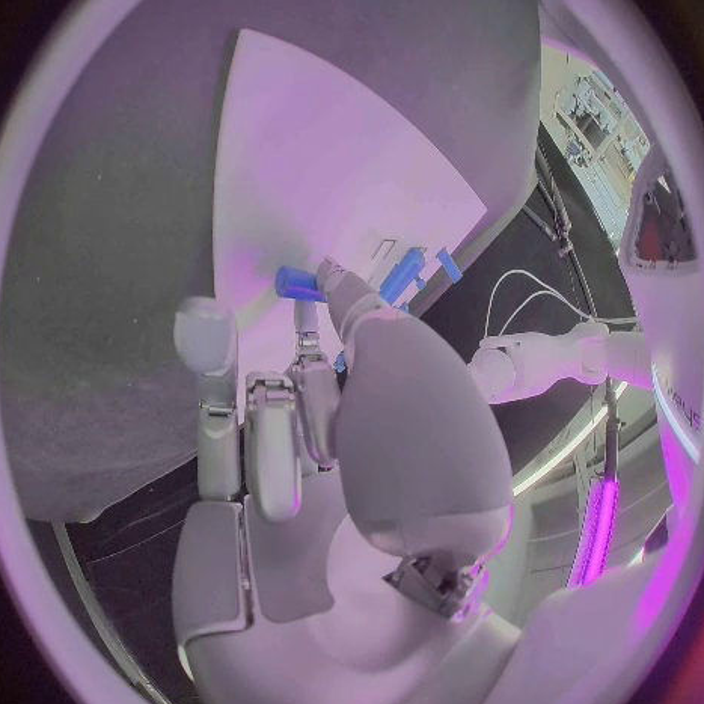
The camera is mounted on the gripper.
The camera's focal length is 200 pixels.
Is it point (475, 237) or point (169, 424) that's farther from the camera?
Point (475, 237).

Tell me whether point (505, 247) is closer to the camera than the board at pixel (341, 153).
No.

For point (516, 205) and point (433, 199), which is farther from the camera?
Point (516, 205).

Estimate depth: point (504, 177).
0.213 meters.

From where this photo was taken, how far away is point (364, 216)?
0.125 meters.

